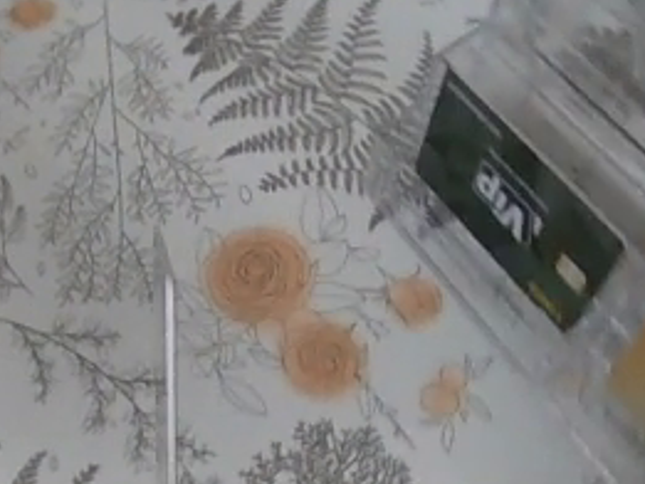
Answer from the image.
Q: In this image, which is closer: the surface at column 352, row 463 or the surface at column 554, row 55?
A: surface at column 352, row 463
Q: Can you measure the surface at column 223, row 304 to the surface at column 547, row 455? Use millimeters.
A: 122
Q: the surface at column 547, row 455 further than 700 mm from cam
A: No
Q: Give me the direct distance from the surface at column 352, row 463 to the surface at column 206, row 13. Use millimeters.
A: 211
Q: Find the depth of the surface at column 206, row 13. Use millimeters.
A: 427
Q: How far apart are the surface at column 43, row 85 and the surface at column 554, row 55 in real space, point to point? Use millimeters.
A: 210
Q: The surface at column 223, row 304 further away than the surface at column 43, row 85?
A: No
